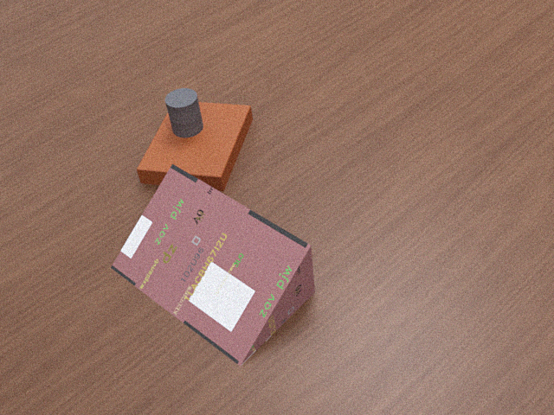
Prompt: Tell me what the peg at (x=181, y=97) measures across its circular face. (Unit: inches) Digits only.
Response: 0.9

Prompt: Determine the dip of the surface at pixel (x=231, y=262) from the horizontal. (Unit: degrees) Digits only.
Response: 33

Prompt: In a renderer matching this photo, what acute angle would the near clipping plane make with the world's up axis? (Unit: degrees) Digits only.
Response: 45

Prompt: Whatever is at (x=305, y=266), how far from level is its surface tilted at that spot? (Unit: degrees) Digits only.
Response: 90

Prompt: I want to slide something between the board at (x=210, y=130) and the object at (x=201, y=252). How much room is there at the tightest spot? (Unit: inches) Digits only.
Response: 0.8

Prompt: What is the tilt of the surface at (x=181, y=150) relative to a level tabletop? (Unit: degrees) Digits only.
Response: 0

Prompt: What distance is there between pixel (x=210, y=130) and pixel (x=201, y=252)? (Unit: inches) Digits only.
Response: 4.8

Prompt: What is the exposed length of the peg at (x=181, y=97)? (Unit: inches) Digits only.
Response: 1.0

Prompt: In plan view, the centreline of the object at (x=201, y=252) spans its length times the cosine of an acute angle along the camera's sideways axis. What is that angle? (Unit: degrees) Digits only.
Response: 42

